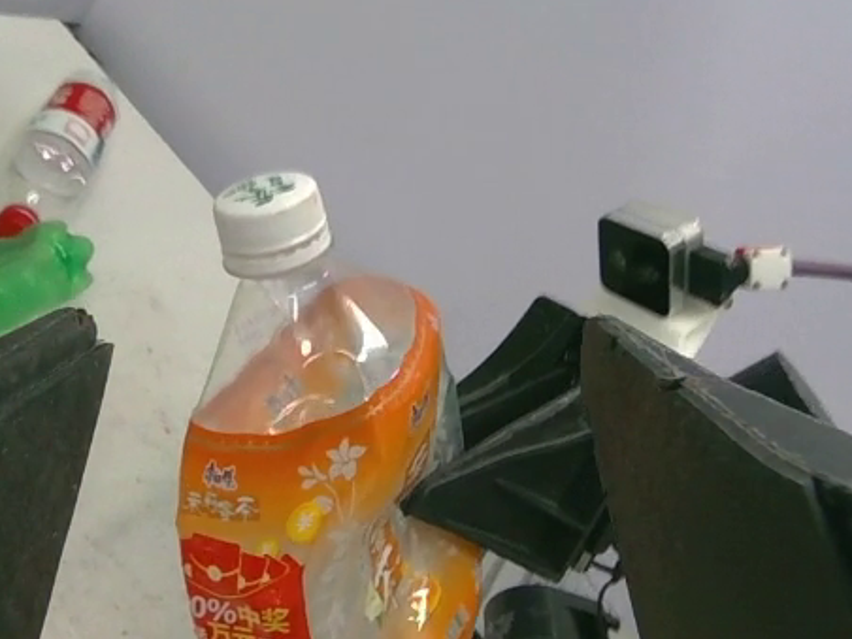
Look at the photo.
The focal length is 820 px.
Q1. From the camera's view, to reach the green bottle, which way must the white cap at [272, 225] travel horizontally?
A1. left

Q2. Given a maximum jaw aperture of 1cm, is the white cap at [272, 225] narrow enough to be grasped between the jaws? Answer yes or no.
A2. no

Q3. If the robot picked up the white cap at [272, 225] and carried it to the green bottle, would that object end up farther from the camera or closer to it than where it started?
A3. farther

